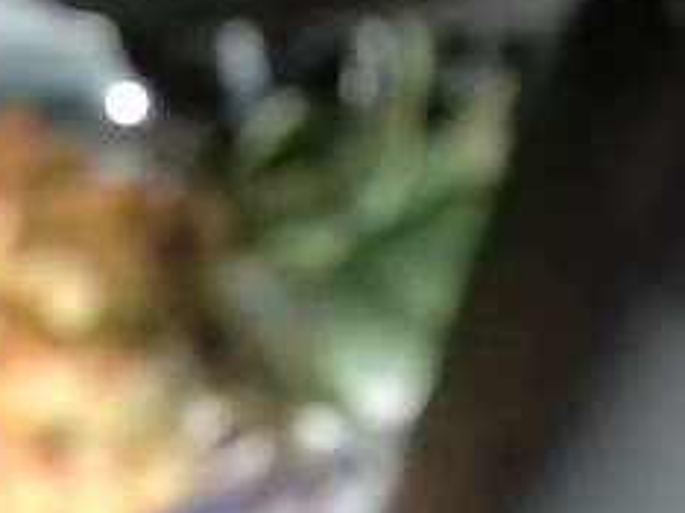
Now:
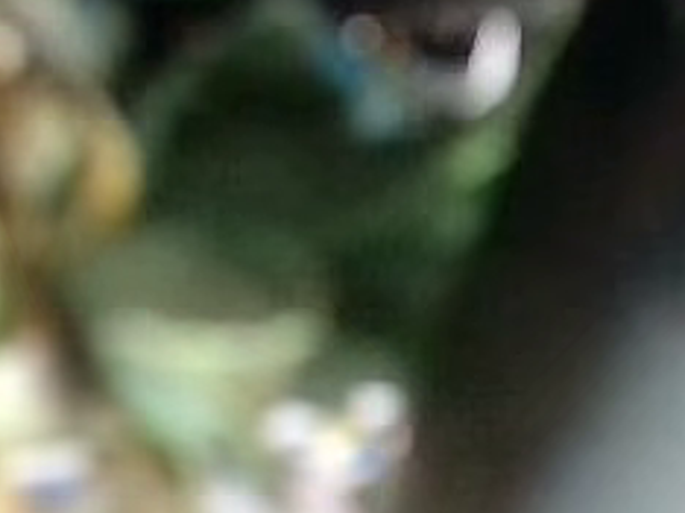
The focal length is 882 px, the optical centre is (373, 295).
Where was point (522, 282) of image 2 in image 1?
on the gripper
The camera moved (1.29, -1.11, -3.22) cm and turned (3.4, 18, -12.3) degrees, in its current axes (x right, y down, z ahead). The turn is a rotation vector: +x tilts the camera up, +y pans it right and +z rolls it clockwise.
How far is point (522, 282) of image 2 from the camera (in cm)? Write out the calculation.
In image 1: it moves with the camera, so can't triangulate
Depth by eye ≈ 5.7 cm
